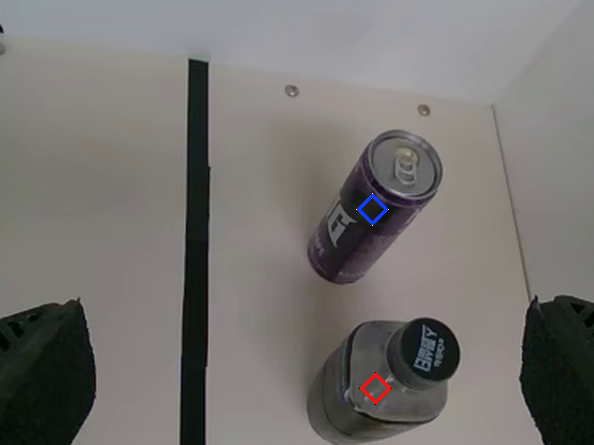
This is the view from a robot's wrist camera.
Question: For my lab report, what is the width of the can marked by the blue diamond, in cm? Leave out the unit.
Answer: 5.4

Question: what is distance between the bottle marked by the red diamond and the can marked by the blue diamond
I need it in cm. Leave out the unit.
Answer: 12.5

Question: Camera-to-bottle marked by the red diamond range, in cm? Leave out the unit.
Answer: 38.1

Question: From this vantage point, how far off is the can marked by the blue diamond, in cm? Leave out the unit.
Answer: 43.2

